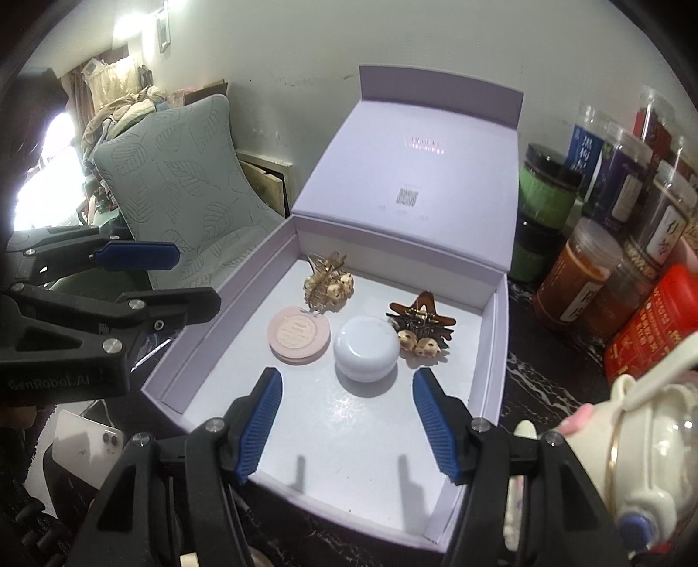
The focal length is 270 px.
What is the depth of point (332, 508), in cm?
14.5
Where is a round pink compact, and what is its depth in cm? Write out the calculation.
Pixel: (296, 333)
Opposite edges: (289, 363), (306, 311)
Apparent size = √((306 - 289)² + (363 - 311)²) = 55 px
True size ≈ 4.9 cm
Distance = focal length × true size / apparent size = 270 × 4.9 / 55 = 24.1 cm
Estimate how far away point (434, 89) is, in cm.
25.6
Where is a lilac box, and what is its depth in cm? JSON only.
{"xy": [410, 192], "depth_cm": 24.4}
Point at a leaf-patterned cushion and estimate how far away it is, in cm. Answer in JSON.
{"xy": [173, 174], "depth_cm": 57.0}
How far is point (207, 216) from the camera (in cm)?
67.7
